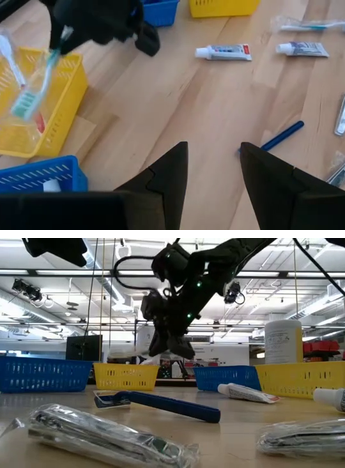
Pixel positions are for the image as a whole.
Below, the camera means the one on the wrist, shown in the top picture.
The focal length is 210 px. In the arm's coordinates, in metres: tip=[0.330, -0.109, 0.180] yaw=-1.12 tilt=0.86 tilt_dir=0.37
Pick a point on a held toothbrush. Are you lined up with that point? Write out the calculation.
Held toothbrush: pixel (25, 104)
Spot straight below the gripper: (192, 200)
Gap right in the picture ≈ -0.220 m
Gap up in the picture ≈ 0.108 m
Picture right, in the arm's axes = (cos(yaw), sin(yaw)) = (cos(-1.12), sin(-1.12)) = (0.436, -0.900)
Picture up, in the arm's axes = (-sin(yaw), cos(yaw)) = (0.900, 0.436)
Move = gap right * picture right + gap up * picture up = -0.220 * (0.436, -0.900) + 0.108 * (0.900, 0.436) = (0.001, 0.245) m
New position = tip + move = (0.330, -0.109) + (0.001, 0.245) = (0.331, 0.136) m
Length of the move = sqrt(0.001^2 + 0.245^2) = 0.245 m
Lined up (within 0.02 m)? 0.245 >= 0.02, so no
